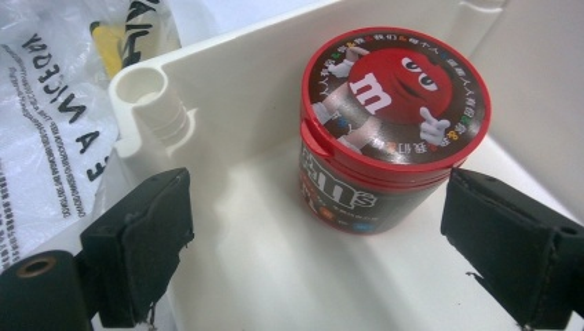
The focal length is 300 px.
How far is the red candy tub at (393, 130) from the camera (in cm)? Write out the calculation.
True size ≈ 5.9 cm
Edge pixels: (300, 127), (485, 134)
Size in the image = √((485 − 300)² + (134 − 127)²) = 185 px
Distance from the camera = focal length × true size / size in the image = 300 × 5.9 / 185 = 9.6 cm
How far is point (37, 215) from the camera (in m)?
0.16
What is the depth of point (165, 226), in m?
0.08
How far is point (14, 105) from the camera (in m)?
0.18
